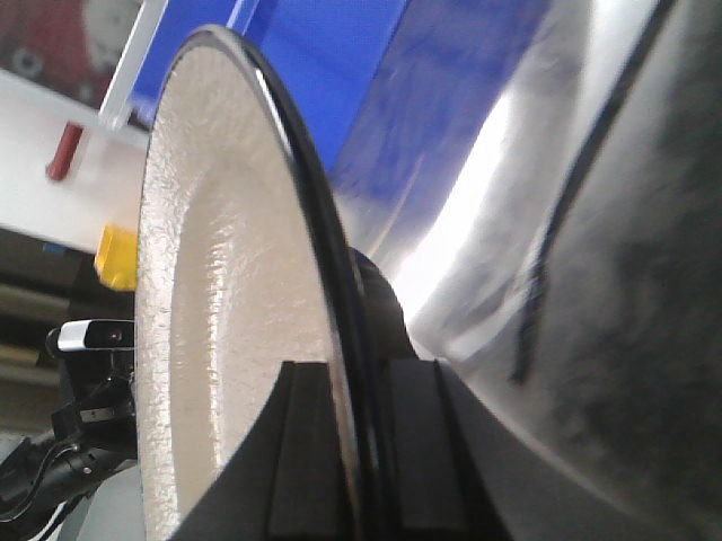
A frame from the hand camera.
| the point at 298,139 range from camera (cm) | 10.7 |
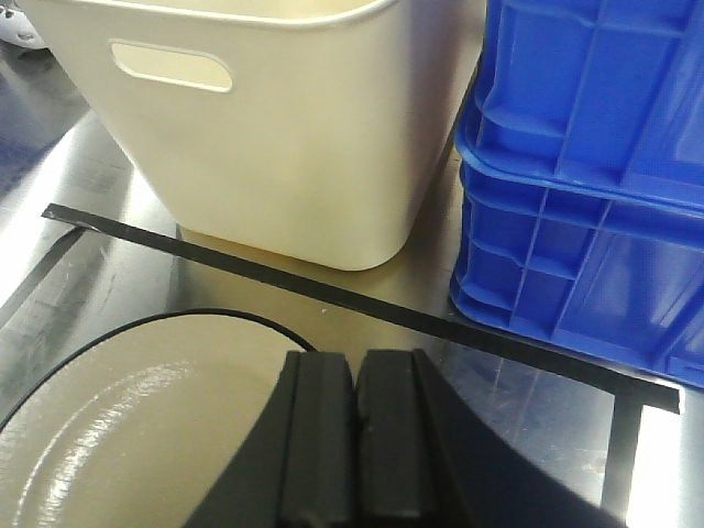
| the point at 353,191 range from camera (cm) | 36.7 |
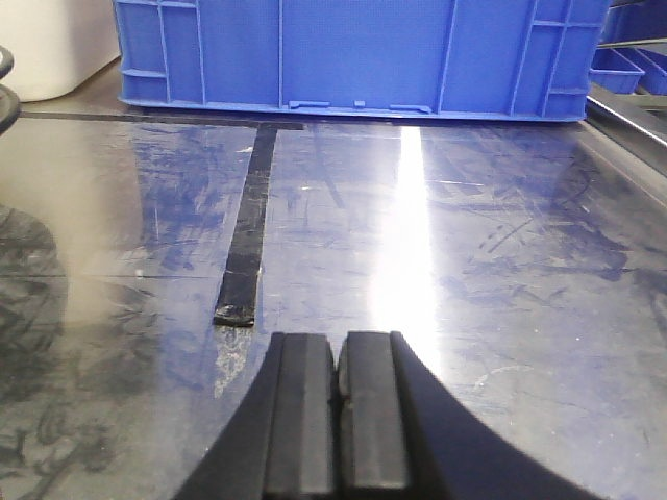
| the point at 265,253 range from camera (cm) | 27.8 |
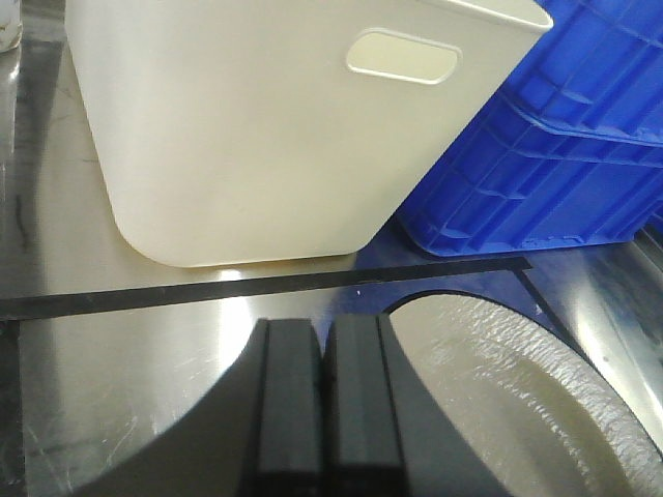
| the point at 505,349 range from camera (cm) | 37.4 |
